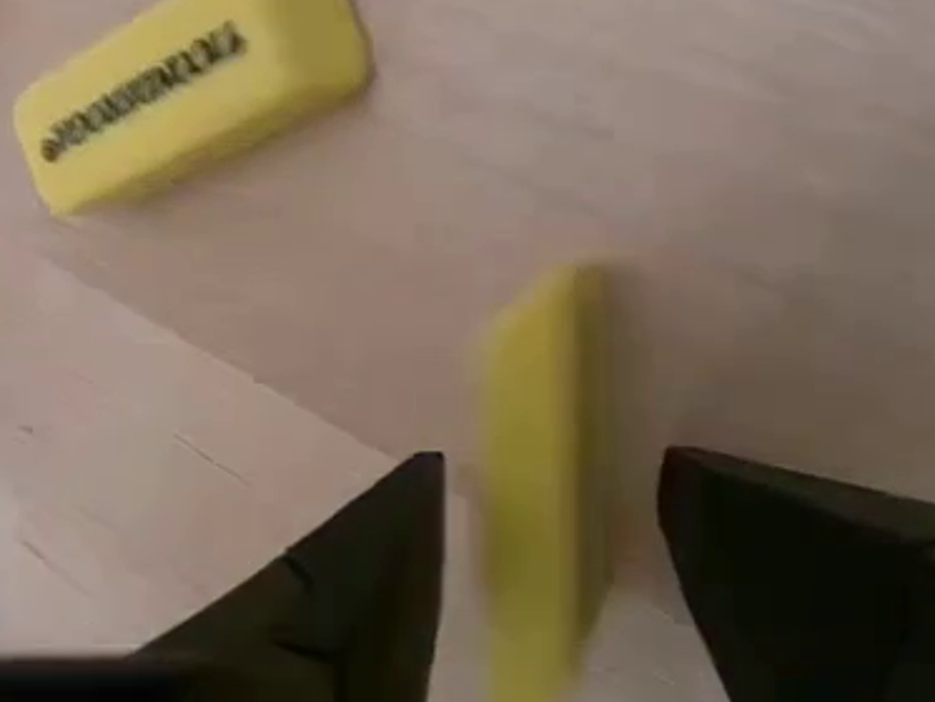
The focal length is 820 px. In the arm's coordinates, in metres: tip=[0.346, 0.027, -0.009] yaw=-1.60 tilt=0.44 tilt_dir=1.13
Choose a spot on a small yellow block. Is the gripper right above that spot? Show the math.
Small yellow block: at (239, 56)
Where the gripper would land: (568, 486)
Error right in the image ≈ -0.047 m
Error up in the image ≈ 0.057 m
Image right, in the arm's axes = (cos(yaw), sin(yaw)) = (cos(-1.60), sin(-1.60)) = (-0.029, -1.000)
Image up, in the arm's axes = (-sin(yaw), cos(yaw)) = (1.000, -0.029)
Move = error right × image right + error up × image up = -0.047 × (-0.029, -1.000) + 0.057 × (1.000, -0.029) = (0.058, 0.045) m
New position = tip + move = (0.346, 0.027) + (0.058, 0.045) = (0.404, 0.072) m
Length of the move = √(0.058² + 0.045²) = 0.073 m
Lined up (within 0.02 m)? 0.073 ≥ 0.02, so no
